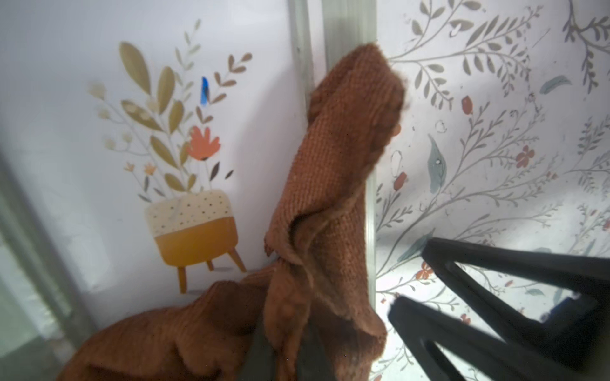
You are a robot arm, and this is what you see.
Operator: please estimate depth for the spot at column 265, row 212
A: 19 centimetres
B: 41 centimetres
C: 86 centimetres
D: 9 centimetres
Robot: D: 9 centimetres
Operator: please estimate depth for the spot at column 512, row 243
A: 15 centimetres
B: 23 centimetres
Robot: A: 15 centimetres
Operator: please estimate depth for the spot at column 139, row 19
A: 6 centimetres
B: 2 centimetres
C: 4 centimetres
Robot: A: 6 centimetres
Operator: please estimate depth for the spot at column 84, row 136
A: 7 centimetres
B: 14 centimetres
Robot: A: 7 centimetres
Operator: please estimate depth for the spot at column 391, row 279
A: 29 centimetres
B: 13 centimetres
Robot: B: 13 centimetres
